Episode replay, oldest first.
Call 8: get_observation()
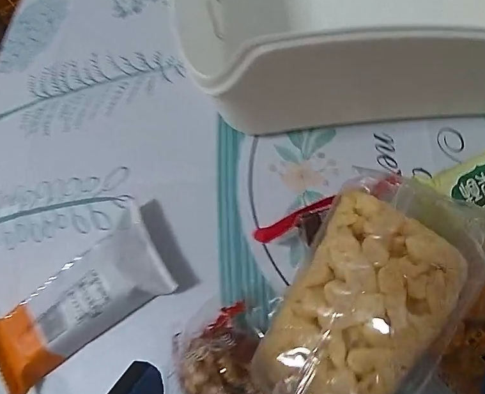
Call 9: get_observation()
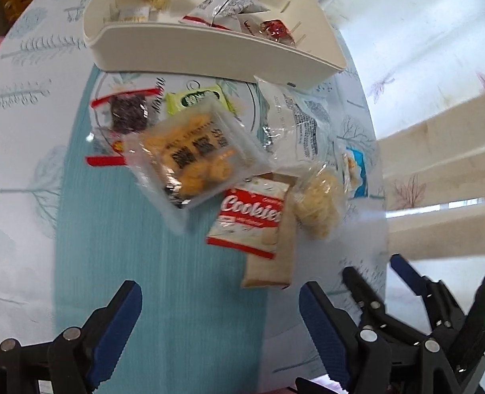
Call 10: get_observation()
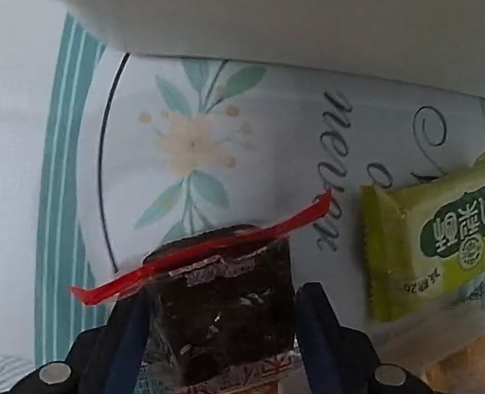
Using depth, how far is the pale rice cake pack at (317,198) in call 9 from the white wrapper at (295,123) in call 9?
Approx. 91 mm.
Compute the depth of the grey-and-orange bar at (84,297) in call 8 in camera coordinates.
Approx. 185 mm.
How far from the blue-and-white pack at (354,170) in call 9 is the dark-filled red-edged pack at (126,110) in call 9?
Approx. 292 mm.
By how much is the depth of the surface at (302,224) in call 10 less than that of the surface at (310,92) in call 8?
51 mm.
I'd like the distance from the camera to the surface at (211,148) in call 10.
Approx. 112 mm.
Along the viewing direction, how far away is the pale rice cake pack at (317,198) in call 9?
Approx. 248 mm.
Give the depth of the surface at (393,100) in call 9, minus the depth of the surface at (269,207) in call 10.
228 mm.
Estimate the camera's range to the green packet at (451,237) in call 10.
Approx. 108 mm.
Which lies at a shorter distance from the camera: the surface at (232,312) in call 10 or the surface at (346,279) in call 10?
The surface at (232,312) in call 10.
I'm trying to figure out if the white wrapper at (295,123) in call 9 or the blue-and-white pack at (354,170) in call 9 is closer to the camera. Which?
The white wrapper.
